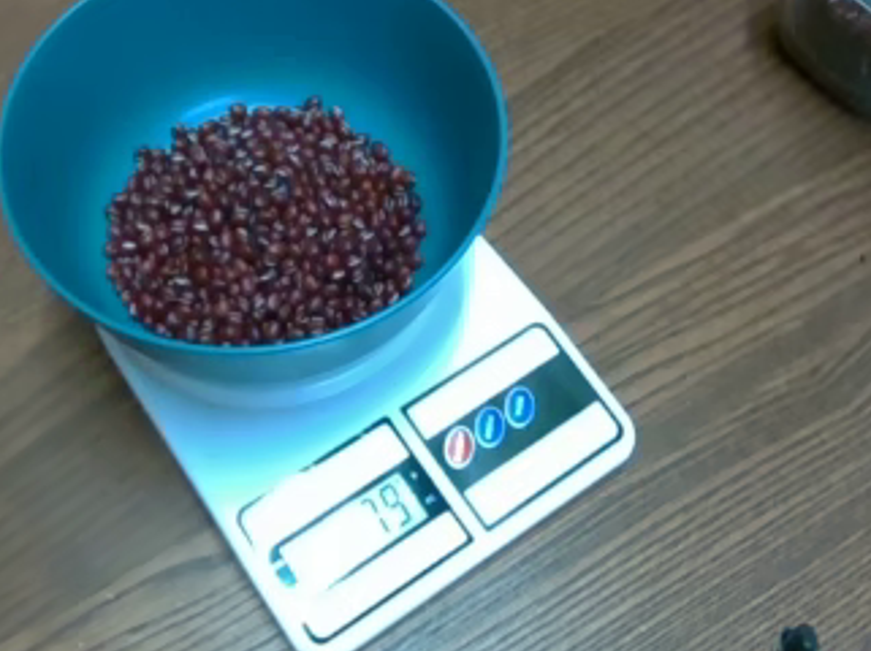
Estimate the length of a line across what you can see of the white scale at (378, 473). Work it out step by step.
Physical span ≈ 15.1 cm
Edges: (208, 504), (532, 296)
Apparent span = √((532 - 208)² + (504 - 296)²) = 385 px
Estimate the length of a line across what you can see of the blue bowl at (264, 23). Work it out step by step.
Physical span ≈ 16.3 cm
Edges: (65, 13), (436, 283)
Apparent span = √((436 - 65)² + (283 - 13)²) = 459 px
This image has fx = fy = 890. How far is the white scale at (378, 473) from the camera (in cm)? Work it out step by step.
Distance from the camera = focal length × physical span / apparent span = 890 × 15.1 / 385 = 34.9 cm
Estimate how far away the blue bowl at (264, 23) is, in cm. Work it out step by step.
Distance from the camera = focal length × physical span / apparent span = 890 × 16.3 / 459 = 31.6 cm
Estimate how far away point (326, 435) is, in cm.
33.1
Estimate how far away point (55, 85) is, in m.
0.31
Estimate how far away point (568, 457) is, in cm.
33.3
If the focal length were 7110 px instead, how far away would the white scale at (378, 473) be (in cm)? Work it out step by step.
Distance from the camera = focal length × physical span / apparent span = 7110 × 15.1 / 385 = 278.9 cm
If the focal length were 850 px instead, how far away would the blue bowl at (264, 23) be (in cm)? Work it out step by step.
Distance from the camera = focal length × physical span / apparent span = 850 × 16.3 / 459 = 30.2 cm
